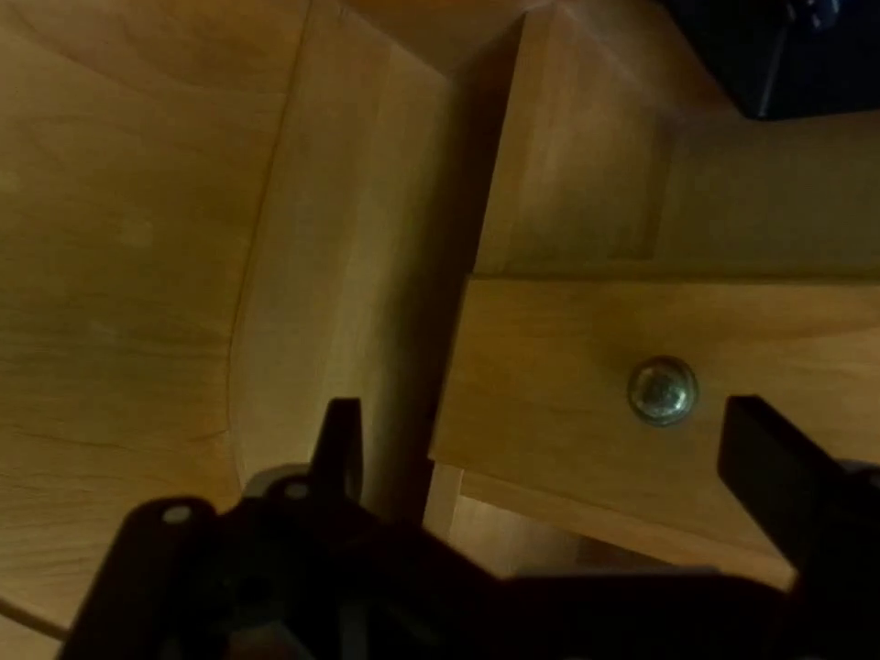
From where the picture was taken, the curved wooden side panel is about 0.28 metres away.
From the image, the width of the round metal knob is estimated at 0.02 metres.
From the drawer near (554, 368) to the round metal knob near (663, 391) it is 0.05 metres.
